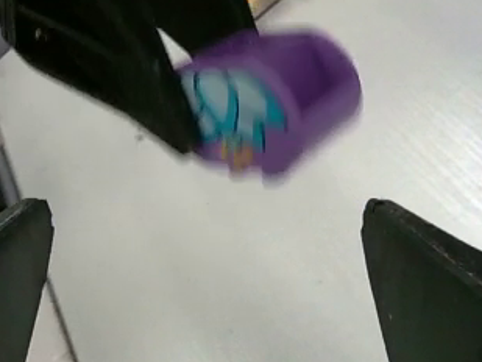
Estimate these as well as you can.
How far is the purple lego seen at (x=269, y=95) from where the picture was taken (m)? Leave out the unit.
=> 0.173
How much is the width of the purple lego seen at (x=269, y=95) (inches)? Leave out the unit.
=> 2.0
